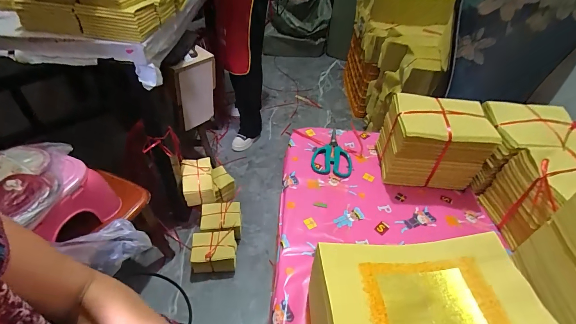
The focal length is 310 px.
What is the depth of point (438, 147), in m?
0.540
